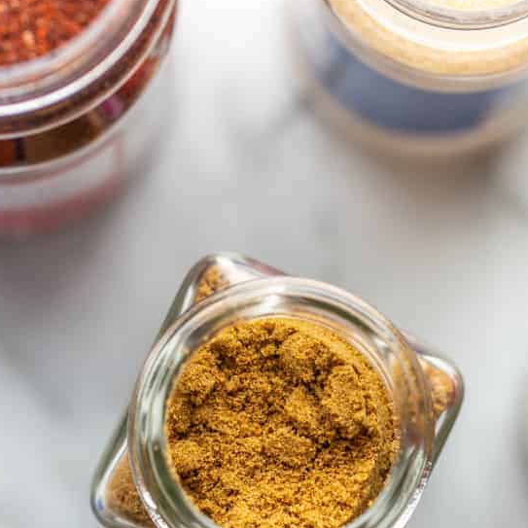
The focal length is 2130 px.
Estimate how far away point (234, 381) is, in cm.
29.0
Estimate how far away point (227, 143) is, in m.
0.336
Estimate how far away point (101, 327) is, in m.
0.336
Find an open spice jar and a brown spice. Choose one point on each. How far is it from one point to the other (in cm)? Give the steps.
Open spice jar: pixel (276, 442), depth ≈ 29.1 cm
Brown spice: pixel (281, 431), depth ≈ 29.0 cm
Offset across the image ≈ 0.2 cm
Depth offset = 29.1 - 29.0 = 0.1 cm
Distance = sqrt(offset across the image^2 + depth offset^2) = sqrt(0.2^2 + 0.1^2) = 0.2 cm
